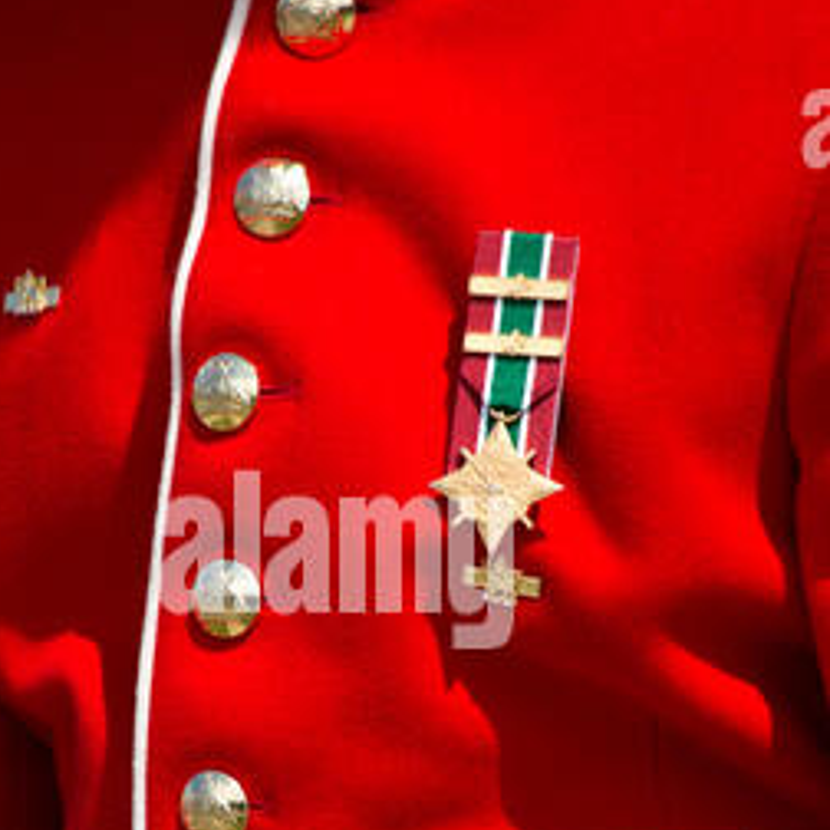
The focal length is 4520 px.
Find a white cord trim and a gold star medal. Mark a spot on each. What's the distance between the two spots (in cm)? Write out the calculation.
White cord trim: pixel (163, 508), depth ≈ 143.4 cm
Gold star medal: pixel (508, 396), depth ≈ 138.7 cm
Offset across the image ≈ 11.3 cm
Depth offset = 143.4 - 138.7 = 4.7 cm
Straight-line distance = √(offset across the image² + depth offset²) = √(11.3² + 4.7²) = 12.2 cm
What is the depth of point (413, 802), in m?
1.40
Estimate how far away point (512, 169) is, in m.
1.40
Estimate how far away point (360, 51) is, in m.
1.42
